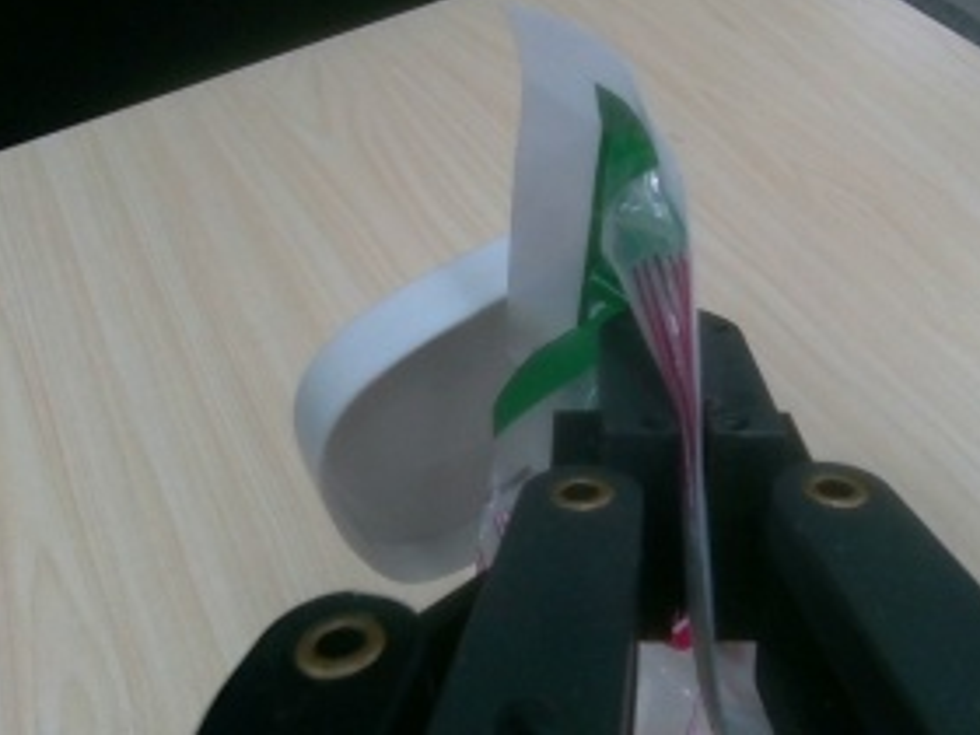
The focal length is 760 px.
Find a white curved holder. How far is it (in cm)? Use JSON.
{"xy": [407, 372], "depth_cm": 11.2}
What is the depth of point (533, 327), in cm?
10.3
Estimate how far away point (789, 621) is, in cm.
6.5
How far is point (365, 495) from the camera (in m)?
0.126
